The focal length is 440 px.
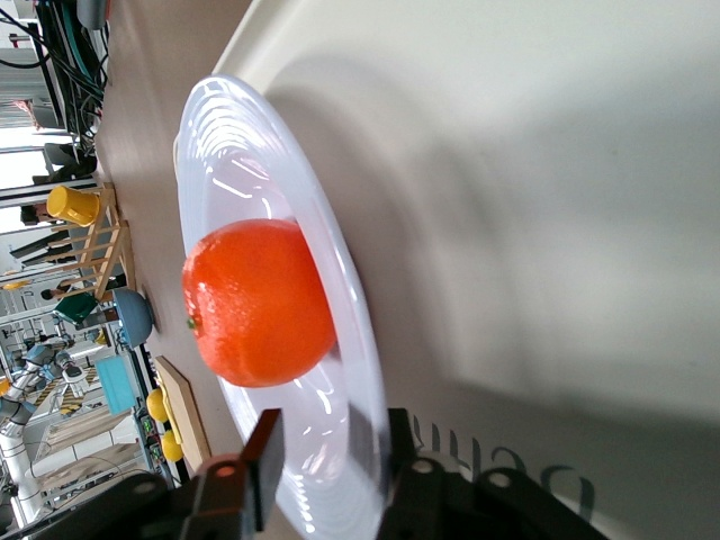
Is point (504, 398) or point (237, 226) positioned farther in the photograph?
point (237, 226)

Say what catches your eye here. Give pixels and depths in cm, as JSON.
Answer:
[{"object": "orange", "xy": [260, 305], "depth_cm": 16.1}, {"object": "plate", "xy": [226, 169], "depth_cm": 21.7}]

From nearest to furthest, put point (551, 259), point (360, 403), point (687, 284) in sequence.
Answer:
1. point (687, 284)
2. point (551, 259)
3. point (360, 403)

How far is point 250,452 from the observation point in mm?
128

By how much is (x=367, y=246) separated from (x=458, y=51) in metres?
0.082

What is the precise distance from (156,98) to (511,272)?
1.400 ft

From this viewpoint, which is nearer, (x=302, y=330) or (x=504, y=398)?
(x=504, y=398)

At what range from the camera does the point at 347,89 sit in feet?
0.531

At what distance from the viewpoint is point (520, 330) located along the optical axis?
12.5 centimetres

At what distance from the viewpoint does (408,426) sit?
0.472ft

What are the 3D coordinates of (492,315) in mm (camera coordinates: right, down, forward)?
(39, 13, 132)

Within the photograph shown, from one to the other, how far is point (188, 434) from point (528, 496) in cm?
84.5

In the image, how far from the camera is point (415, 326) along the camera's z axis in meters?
0.165

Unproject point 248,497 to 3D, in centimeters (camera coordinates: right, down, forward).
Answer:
(-2.9, 5.7, 10.9)

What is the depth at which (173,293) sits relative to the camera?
63.4cm

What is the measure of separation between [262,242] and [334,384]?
0.081m

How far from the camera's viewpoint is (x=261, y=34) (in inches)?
7.71

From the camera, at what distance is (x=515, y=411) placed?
0.134 metres
